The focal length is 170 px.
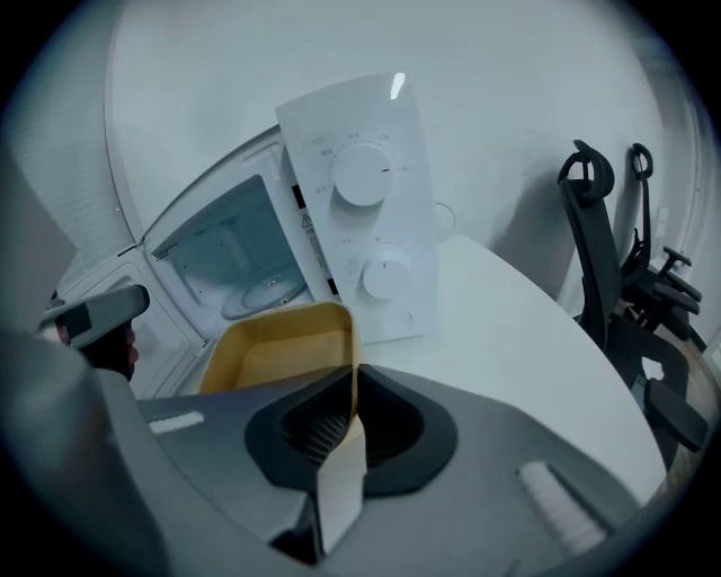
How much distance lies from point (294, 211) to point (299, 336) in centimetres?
12.8

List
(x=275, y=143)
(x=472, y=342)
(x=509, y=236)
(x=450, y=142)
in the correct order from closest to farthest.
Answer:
(x=275, y=143), (x=472, y=342), (x=450, y=142), (x=509, y=236)

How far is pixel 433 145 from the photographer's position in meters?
0.361

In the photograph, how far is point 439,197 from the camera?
43.2 cm

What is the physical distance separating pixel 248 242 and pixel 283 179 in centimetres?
37.8

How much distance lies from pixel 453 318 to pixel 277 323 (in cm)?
23.9

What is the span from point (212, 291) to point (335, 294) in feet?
1.096

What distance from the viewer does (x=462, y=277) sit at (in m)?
0.304

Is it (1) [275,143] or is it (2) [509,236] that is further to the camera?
(2) [509,236]

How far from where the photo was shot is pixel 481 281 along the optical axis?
281mm

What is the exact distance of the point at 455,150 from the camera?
1.183 feet

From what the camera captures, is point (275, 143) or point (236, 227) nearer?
point (275, 143)

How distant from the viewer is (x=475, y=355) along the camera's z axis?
0.601ft

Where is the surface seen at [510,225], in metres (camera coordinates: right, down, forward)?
(0.525, -0.210, 0.463)

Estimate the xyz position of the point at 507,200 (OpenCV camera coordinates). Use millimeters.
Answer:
(480, -281, 419)

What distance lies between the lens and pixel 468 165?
1.239 feet

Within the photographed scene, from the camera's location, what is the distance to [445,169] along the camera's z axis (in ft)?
1.285
